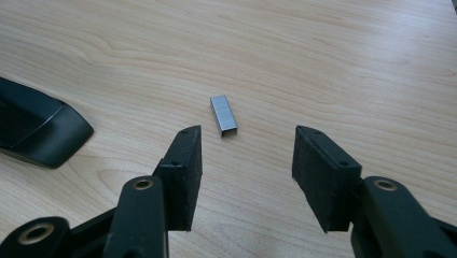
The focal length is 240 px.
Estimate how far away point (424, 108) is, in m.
0.203
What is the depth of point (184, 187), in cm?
7.3
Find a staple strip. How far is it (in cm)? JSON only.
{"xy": [223, 114], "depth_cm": 17.8}
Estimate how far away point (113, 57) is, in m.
0.232
